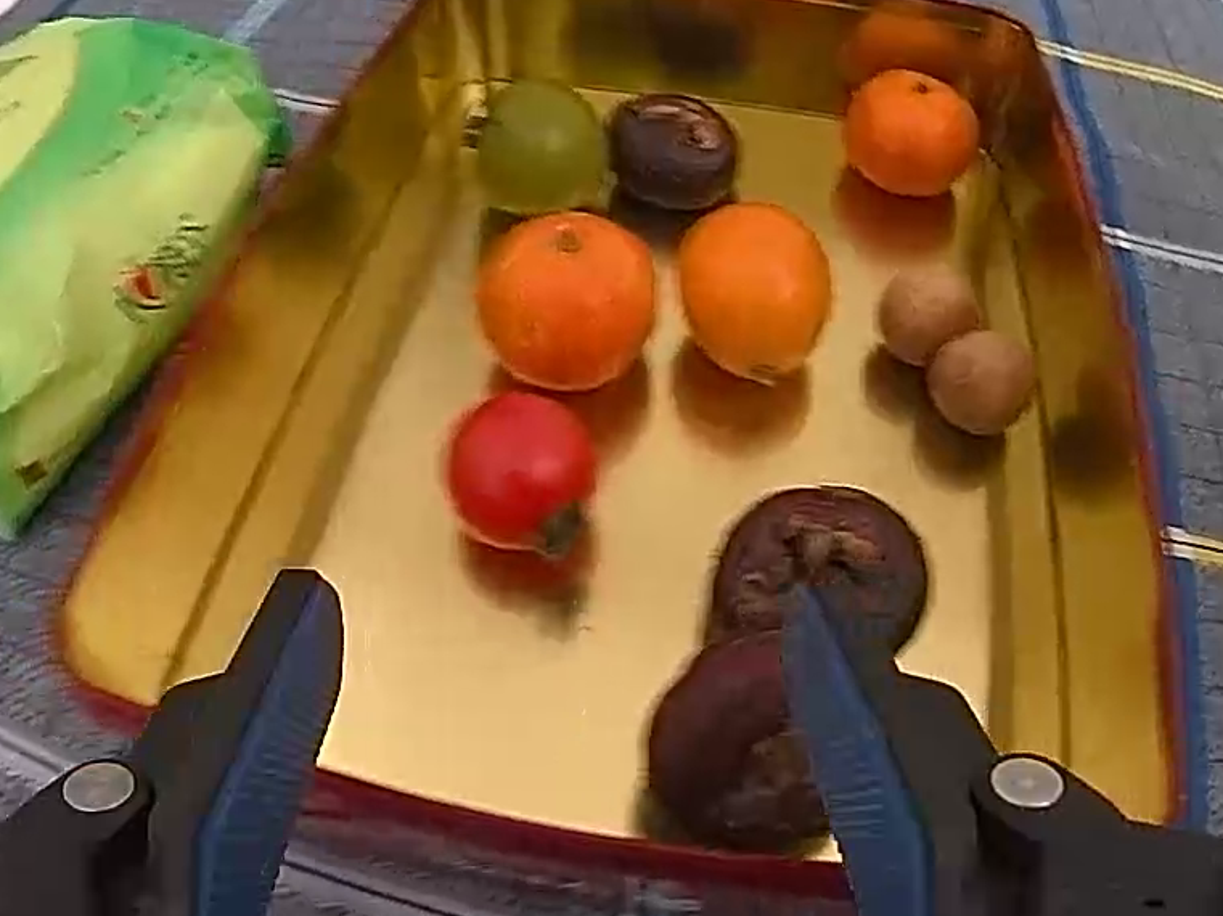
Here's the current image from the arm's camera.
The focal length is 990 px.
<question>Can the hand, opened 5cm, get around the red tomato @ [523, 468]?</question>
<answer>yes</answer>
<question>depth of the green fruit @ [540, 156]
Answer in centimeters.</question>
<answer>25.1cm</answer>
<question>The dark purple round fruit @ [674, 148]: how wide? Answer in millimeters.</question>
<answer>34mm</answer>
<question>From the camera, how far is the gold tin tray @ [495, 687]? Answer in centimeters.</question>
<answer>18.3cm</answer>
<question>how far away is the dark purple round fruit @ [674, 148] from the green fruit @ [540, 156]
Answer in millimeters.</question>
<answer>37mm</answer>
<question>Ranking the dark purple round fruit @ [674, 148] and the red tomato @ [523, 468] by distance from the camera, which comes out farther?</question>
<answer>the dark purple round fruit</answer>
